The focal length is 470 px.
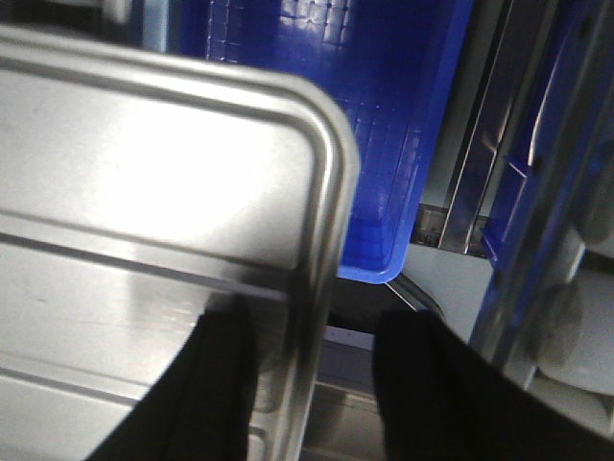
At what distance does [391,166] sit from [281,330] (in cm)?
55.1

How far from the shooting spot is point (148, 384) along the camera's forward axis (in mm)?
124

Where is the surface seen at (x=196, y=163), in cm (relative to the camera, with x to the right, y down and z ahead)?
(-2.5, -1.1, 10.6)

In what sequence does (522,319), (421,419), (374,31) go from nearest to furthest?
(421,419) < (522,319) < (374,31)

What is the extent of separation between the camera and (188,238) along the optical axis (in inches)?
4.43

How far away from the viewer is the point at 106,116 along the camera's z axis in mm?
105

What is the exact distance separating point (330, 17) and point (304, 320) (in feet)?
1.748

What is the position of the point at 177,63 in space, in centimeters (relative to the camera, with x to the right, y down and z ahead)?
(-2.7, -3.1, 9.8)

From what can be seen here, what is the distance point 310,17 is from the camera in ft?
1.870

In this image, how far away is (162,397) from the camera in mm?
76

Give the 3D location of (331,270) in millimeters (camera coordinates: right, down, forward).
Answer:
(6, 13, 111)

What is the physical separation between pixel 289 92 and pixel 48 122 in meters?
0.056

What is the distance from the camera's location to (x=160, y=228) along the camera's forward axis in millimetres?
112

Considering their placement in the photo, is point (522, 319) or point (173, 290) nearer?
point (173, 290)

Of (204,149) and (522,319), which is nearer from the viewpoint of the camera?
(204,149)

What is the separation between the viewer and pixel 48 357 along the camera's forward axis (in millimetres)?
117

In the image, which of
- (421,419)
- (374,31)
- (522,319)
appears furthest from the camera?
(374,31)

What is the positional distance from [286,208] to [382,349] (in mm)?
37

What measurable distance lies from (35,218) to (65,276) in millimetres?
21

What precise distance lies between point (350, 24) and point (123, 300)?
1.851ft

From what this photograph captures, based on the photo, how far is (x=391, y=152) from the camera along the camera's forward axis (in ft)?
2.082

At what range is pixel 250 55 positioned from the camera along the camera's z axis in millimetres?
601

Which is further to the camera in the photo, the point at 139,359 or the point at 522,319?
the point at 522,319
